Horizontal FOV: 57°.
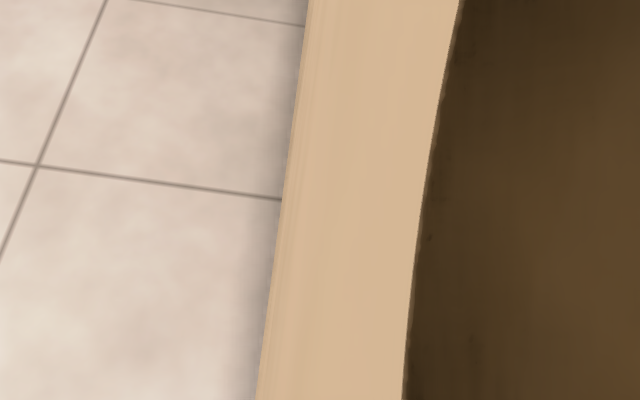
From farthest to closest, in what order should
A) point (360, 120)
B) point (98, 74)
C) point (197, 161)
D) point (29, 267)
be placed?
1. point (98, 74)
2. point (197, 161)
3. point (29, 267)
4. point (360, 120)

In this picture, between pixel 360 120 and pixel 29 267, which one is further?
pixel 29 267

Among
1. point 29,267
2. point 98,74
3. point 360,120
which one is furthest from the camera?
point 98,74

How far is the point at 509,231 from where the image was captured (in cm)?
18.9

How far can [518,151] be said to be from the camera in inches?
7.52

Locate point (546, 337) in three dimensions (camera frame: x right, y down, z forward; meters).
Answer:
(0.060, 0.036, 0.155)

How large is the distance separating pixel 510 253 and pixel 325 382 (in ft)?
0.52

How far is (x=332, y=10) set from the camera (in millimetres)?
100

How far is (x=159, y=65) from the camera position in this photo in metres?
0.77

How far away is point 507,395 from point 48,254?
55.4 centimetres

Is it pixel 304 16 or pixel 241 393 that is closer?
pixel 241 393

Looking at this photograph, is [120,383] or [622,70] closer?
[622,70]

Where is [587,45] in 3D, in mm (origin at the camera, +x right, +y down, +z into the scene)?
(70, -41, 155)

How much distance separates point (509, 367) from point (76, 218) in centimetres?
56.4

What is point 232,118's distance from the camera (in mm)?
741

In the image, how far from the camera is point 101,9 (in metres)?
0.81

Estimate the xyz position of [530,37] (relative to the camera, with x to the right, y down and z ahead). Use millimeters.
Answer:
(69, -53, 194)

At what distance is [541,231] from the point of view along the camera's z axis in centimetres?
16.7

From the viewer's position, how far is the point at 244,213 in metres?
0.67

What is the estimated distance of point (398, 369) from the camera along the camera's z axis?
20 mm

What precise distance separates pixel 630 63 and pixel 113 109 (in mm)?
677

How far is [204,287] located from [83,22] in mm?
422

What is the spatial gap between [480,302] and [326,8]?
4.81 inches
